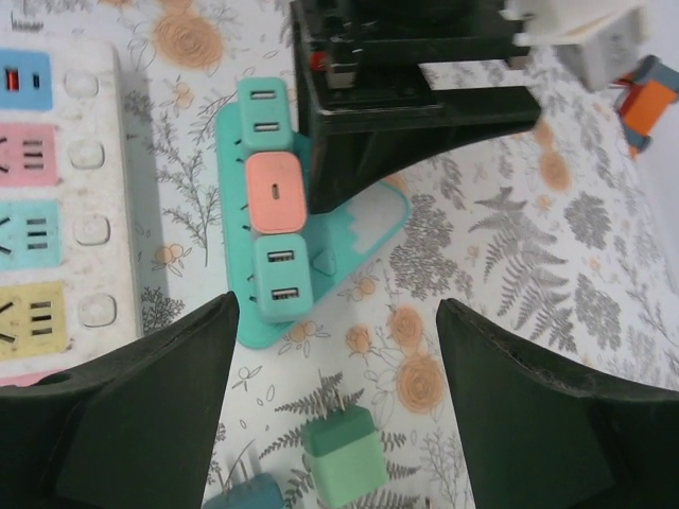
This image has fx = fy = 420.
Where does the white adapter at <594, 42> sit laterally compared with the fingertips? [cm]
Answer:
About 11.7 cm right.
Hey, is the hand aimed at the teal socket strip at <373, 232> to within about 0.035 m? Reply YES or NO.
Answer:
NO
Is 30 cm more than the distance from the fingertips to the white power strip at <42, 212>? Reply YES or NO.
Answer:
YES
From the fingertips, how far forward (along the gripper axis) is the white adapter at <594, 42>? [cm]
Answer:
Looks like 11.5 cm.
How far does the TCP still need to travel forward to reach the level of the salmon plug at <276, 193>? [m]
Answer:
Approx. 0.071 m.
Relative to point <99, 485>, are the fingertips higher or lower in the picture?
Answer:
The fingertips are higher in the picture.
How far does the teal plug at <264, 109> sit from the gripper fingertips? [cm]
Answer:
Estimated at 11.4 cm.
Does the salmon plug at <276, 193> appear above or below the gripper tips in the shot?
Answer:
The salmon plug at <276, 193> appears above the gripper tips in the shot.
